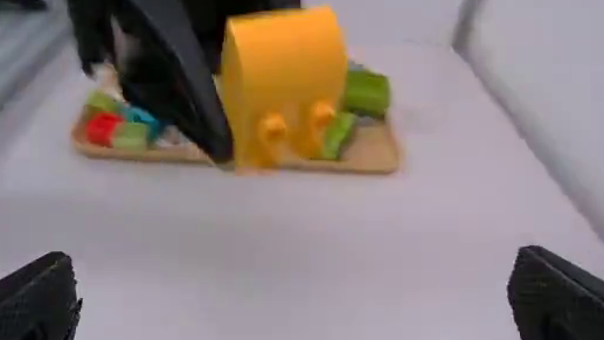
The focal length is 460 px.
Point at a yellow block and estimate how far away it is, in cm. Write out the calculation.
Location: (284, 61)
Opposite edges: (277, 10), (289, 149)
Size in the image = √((289 - 277)² + (149 - 10)²) = 140 px
Actual size ≈ 4.1 cm
Depth = focal length × actual size / size in the image = 460 × 4.1 / 140 = 13.5 cm
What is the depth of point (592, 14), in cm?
54.8
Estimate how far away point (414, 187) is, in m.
0.52
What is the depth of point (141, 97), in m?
0.18
